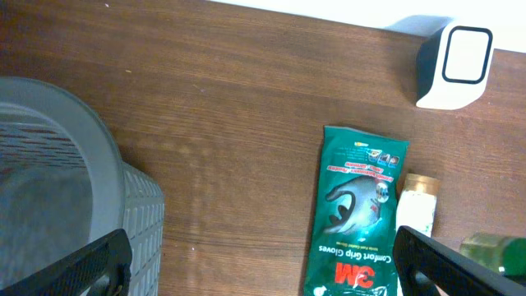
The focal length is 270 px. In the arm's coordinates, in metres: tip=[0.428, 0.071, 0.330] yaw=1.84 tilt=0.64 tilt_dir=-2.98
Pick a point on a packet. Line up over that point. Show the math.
Packet: at (351, 268)
Going straight down, the gripper lands at: (245, 207)
Offset right in the picture ≈ 0.163 m
Offset up in the picture ≈ -0.090 m
Picture right, in the arm's axes = (cos(yaw), sin(yaw)) = (cos(1.84), sin(1.84)) = (-0.266, 0.964)
Picture up, in the arm's axes = (-sin(yaw), cos(yaw)) = (-0.964, -0.266)
Move = offset right × picture right + offset up × picture up = 0.163 × (-0.266, 0.964) + (-0.090) × (-0.964, -0.266) = (0.043, 0.181) m
Target = tip + move = (0.428, 0.071) + (0.043, 0.181) = (0.471, 0.252) m
Length of the move = √(0.043² + 0.181²) = 0.186 m
Lined up before moving (within 0.02 m)? 0.186 ≥ 0.02, so no
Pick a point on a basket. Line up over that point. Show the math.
Basket: at (76, 194)
Going straight down, the gripper lands at: (245, 207)
Offset right in the picture ≈ -0.254 m
Offset up in the picture ≈ 0.016 m
Picture right, in the arm's axes = (cos(yaw), sin(yaw)) = (cos(1.84), sin(1.84)) = (-0.266, 0.964)
Picture up, in the arm's axes = (-sin(yaw), cos(yaw)) = (-0.964, -0.266)
Move = offset right × picture right + offset up × picture up = -0.254 × (-0.266, 0.964) + 0.016 × (-0.964, -0.266) = (0.052, -0.249) m
Target = tip + move = (0.428, 0.071) + (0.052, -0.249) = (0.480, -0.178) m
Length of the move = √(0.052² + (-0.249)²) = 0.254 m
Lined up before moving (within 0.02 m)? 0.254 ≥ 0.02, so no
